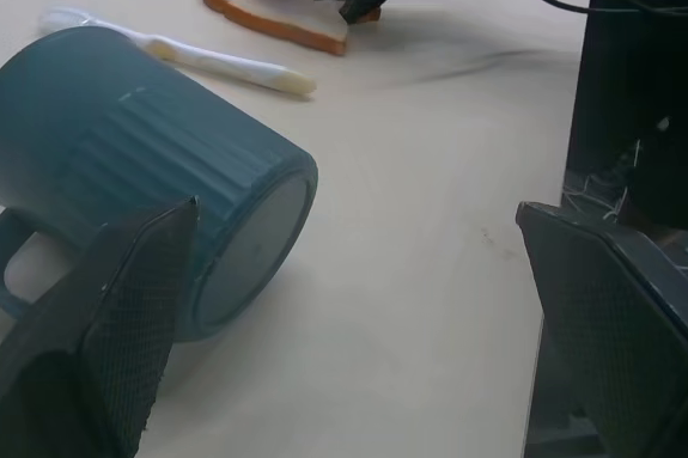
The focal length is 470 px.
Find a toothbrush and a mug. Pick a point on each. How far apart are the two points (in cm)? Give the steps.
Toothbrush: pixel (265, 74), depth ≈ 29.4 cm
Mug: pixel (90, 134), depth ≈ 13.7 cm
Difference across the image ≈ 6.3 cm
Depth difference = 29.4 - 13.7 = 15.7 cm
Total distance = sqrt(difference across the image^2 + depth difference^2) = sqrt(6.3^2 + 15.7^2) = 16.9 cm
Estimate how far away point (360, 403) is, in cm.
16.6
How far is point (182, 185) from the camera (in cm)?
13.2
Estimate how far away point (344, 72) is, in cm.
32.7
